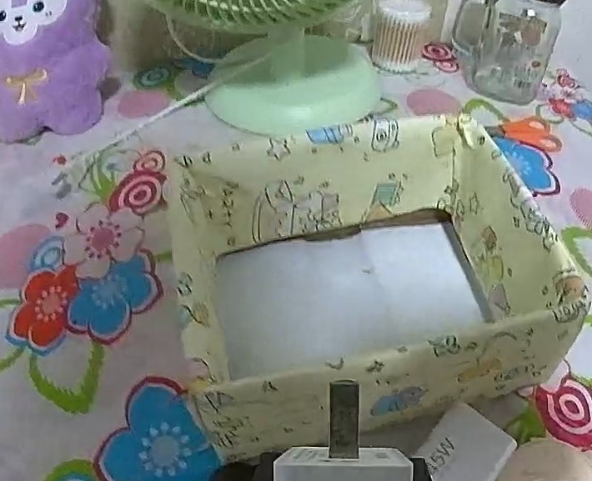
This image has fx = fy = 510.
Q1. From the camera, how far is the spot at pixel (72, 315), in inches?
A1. The depth is 13.3in.

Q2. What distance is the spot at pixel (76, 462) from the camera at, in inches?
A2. It's about 10.6in away.

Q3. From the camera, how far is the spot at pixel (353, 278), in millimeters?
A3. Roughly 343mm from the viewpoint.

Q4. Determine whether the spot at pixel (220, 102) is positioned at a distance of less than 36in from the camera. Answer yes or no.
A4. Yes

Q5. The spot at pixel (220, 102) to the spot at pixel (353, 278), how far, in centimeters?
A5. That's roughly 23.3cm.

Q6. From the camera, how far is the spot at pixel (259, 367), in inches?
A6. Approximately 11.8in.

